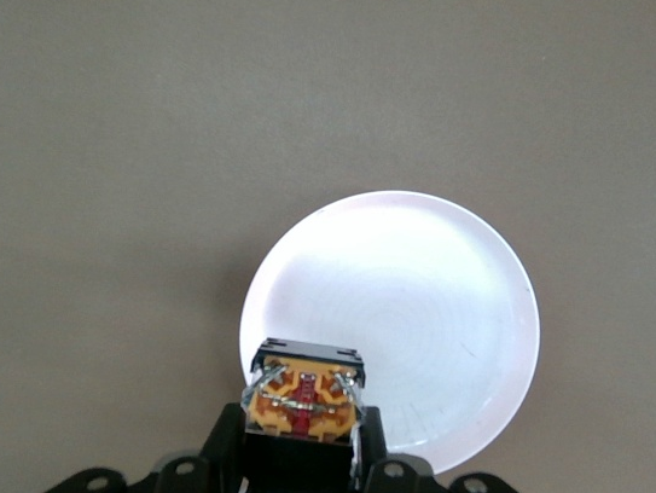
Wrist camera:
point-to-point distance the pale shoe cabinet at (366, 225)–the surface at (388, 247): not found
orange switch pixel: (303, 410)
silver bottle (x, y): not in frame
